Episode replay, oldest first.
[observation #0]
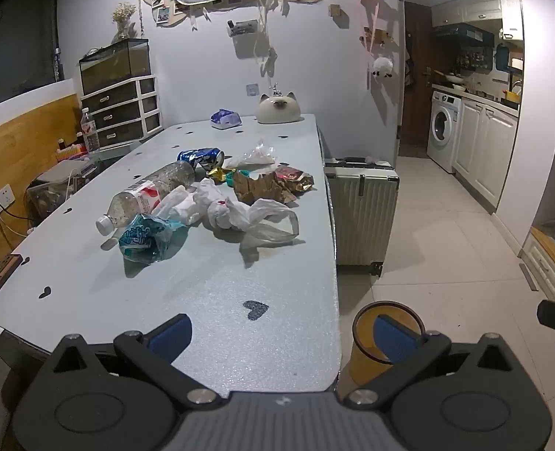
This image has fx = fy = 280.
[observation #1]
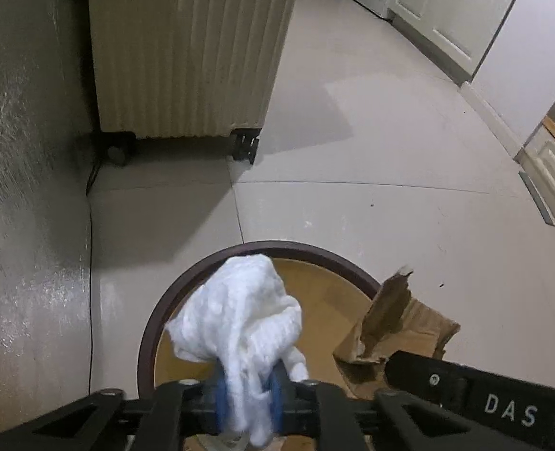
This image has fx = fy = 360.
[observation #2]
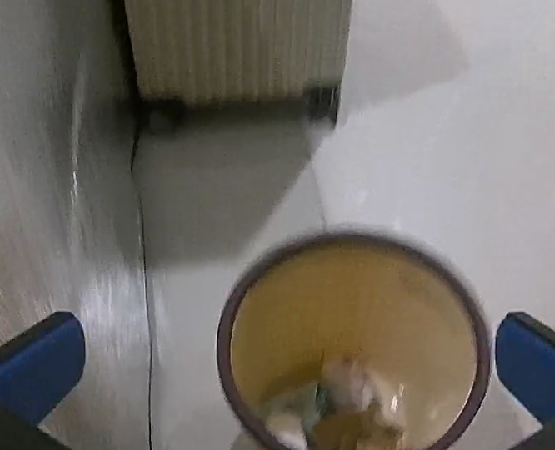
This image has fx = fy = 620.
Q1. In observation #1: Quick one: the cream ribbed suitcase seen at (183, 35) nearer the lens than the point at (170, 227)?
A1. Yes

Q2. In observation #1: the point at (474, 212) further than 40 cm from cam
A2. Yes

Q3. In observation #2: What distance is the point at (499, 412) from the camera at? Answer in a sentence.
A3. It's roughly 76.7 cm from the lens.

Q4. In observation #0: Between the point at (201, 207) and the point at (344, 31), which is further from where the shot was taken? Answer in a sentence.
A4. The point at (344, 31) is more distant.

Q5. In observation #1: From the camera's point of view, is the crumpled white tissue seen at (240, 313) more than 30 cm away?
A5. No

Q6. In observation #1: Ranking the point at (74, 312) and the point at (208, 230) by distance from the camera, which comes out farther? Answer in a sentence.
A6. That's the point at (208, 230).

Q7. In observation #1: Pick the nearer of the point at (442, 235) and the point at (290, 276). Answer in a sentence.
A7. The nearer one is the point at (290, 276).

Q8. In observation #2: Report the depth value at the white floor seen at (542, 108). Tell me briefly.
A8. Roughly 110.6 cm.

